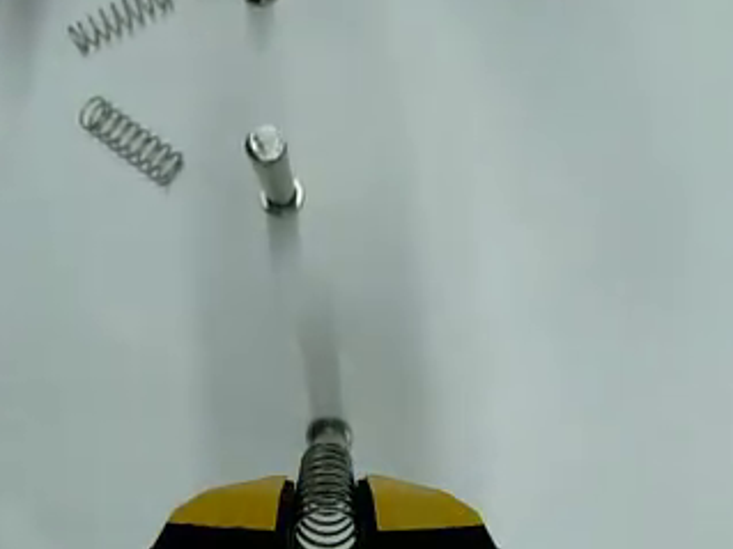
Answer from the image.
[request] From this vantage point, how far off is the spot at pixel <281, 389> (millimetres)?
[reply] 176 mm
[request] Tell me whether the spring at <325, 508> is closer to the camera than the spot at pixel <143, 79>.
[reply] yes
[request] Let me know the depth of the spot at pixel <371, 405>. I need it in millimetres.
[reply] 178 mm
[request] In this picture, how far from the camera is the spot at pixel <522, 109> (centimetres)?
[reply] 19.9 cm
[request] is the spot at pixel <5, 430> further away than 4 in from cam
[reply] yes
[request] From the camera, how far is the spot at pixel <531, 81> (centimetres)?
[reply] 20.1 cm
